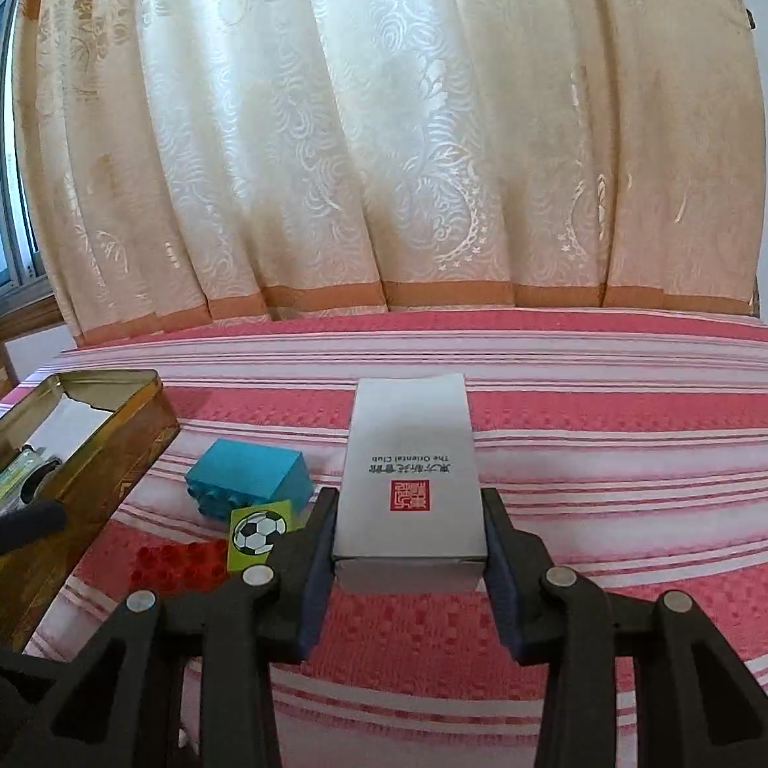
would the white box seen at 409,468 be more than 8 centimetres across no
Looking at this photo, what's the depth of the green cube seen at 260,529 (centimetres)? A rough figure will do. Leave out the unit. 17
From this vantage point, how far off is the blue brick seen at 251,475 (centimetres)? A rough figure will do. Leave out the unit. 20
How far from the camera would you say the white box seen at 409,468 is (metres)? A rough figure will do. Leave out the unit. 0.12
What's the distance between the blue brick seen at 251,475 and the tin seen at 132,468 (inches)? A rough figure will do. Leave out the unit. 5
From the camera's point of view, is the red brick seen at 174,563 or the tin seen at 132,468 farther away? tin
